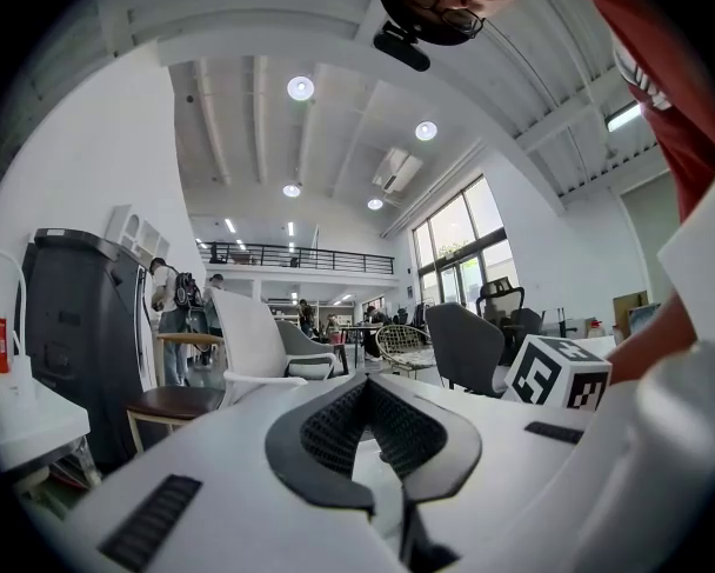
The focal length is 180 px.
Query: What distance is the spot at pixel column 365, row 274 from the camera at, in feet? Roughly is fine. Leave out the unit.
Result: 22
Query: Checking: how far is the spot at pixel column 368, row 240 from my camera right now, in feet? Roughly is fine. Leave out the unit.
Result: 23
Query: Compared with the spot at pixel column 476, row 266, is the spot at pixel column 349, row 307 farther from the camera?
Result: yep
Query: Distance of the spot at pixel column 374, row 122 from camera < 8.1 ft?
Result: nope
